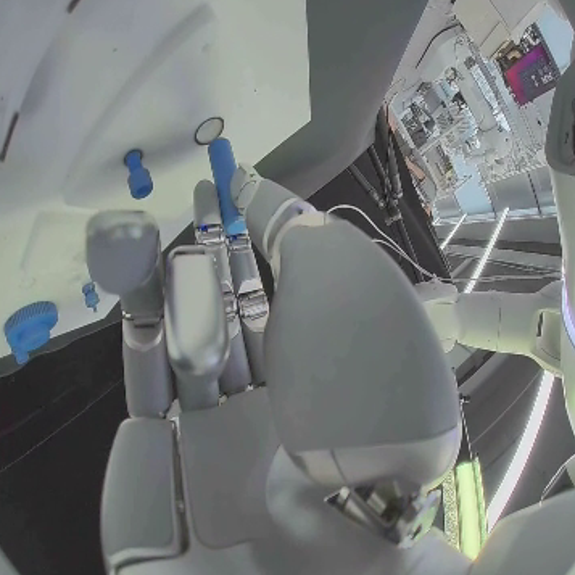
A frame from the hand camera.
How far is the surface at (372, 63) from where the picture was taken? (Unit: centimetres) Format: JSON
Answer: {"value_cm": 16.9}
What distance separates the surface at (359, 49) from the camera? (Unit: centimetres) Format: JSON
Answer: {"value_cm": 13.8}
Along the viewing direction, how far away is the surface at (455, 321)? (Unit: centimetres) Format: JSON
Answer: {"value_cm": 34.7}
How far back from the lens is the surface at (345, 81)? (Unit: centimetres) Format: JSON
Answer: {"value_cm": 17.6}
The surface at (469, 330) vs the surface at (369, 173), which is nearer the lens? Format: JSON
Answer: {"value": "surface at (469, 330)"}
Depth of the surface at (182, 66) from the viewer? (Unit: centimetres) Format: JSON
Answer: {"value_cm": 7.3}
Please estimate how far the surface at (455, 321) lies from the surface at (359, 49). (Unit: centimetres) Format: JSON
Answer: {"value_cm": 40.3}
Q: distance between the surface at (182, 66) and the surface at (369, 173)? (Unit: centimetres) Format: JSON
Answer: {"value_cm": 67.1}
